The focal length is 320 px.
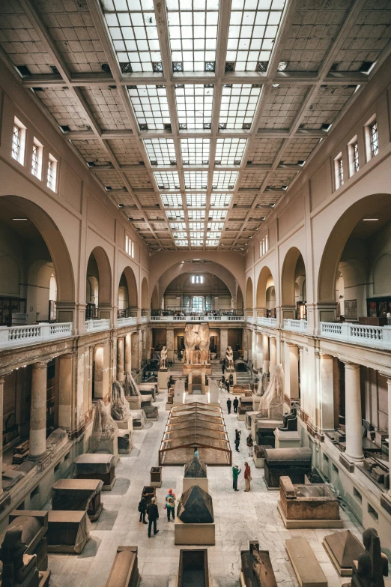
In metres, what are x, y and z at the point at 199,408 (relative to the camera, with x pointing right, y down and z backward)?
(0.21, 5.98, -16.69)

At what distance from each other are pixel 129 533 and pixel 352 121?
14.7 metres

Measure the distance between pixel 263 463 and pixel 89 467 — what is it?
696cm

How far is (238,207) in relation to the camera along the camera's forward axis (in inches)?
846

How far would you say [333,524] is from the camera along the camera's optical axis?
9461 millimetres

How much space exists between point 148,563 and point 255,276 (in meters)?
23.3

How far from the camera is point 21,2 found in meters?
7.22

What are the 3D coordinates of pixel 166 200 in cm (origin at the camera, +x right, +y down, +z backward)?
(-185, -597, -2058)

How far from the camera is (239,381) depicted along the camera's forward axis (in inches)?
1094

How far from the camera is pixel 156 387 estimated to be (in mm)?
24672

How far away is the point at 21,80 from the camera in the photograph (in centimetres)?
952

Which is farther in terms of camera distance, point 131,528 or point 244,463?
point 244,463

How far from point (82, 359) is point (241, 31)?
13.2 metres

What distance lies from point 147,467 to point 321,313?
986cm

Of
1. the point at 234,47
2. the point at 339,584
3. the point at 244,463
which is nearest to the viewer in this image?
the point at 339,584

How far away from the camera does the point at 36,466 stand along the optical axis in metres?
10.5

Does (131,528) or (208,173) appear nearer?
(131,528)

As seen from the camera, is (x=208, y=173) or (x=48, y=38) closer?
(x=48, y=38)

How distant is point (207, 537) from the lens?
8.72m

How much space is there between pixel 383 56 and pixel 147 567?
14.7 metres

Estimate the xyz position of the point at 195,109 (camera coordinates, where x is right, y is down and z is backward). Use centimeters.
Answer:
(1, -665, -1155)

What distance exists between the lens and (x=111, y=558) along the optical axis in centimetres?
833

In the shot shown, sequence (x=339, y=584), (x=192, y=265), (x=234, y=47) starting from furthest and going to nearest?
(x=192, y=265)
(x=234, y=47)
(x=339, y=584)
